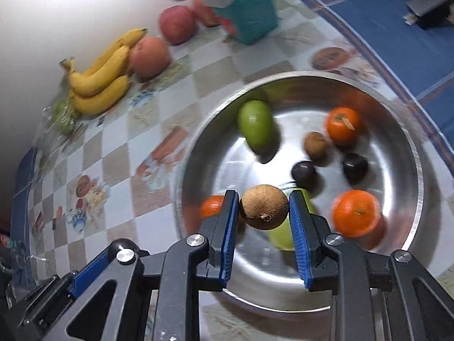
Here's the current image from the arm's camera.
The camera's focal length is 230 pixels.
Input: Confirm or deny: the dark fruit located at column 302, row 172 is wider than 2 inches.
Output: No.
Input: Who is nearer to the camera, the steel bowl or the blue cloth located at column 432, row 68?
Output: The steel bowl.
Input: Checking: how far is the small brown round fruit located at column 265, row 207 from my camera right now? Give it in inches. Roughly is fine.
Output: 4 inches.
